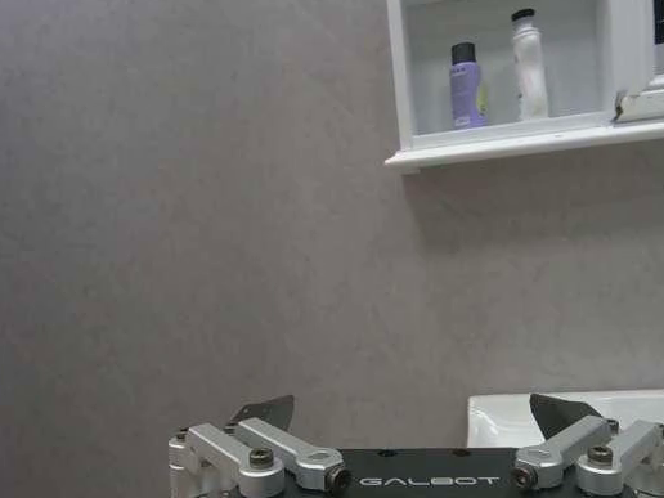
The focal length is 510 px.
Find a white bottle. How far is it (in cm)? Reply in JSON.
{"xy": [530, 64], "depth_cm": 66.4}
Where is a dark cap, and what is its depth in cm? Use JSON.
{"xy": [463, 54], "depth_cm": 69.3}
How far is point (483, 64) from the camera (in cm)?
75.4
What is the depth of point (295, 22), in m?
0.794
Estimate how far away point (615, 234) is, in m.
0.745
